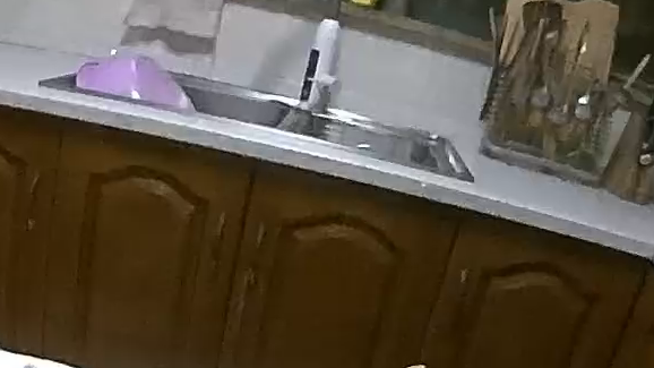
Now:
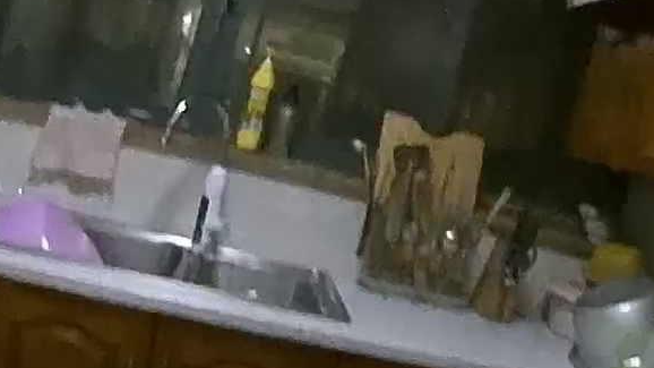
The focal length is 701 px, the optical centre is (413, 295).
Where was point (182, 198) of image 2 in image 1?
[290, 58]
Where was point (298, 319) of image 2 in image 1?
[414, 173]
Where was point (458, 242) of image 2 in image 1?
[592, 110]
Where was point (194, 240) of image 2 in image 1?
[301, 98]
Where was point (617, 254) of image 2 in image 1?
out of view
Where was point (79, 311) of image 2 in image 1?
[167, 161]
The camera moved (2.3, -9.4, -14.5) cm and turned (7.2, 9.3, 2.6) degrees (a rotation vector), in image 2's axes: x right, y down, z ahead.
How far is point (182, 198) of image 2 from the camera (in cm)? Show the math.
Match in image 1: (290, 58)
Lens distortion: too large to triangulate
Estimated depth ≈ 168.7 cm
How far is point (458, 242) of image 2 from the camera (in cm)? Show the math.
Match in image 1: (592, 110)
Lens distortion: too large to triangulate
Estimated depth ≈ 171.0 cm
